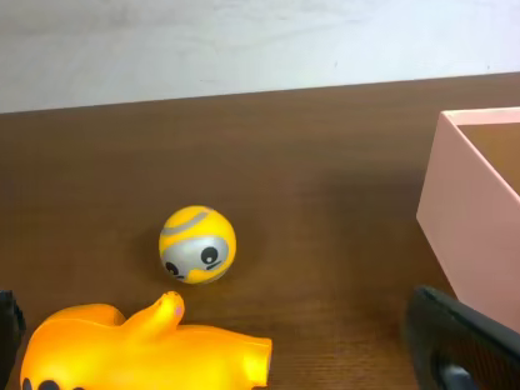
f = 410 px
Q: Quick one: lateral offset from the jaws to the yellow toy at 93,353? Measure in centimeters.
A: Left by 6.4 centimeters.
Q: What's the image-vertical offset of the yellow toy at 93,353 from the gripper's line in the wrist camera? Measure in centimeters.
A: Down by 11.0 centimeters.
